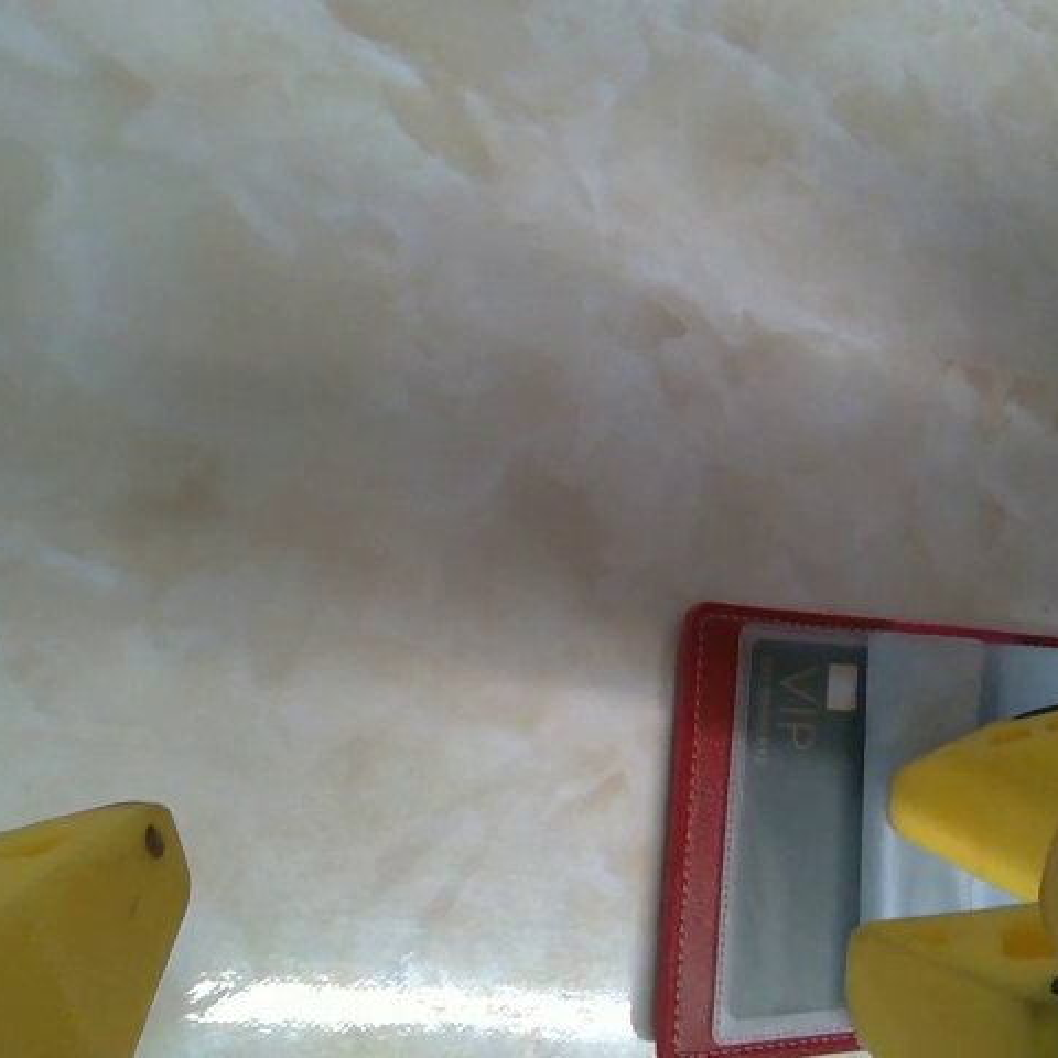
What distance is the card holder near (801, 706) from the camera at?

20.6 centimeters

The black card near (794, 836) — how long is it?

8.9 centimeters

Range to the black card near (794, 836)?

20.5 centimeters

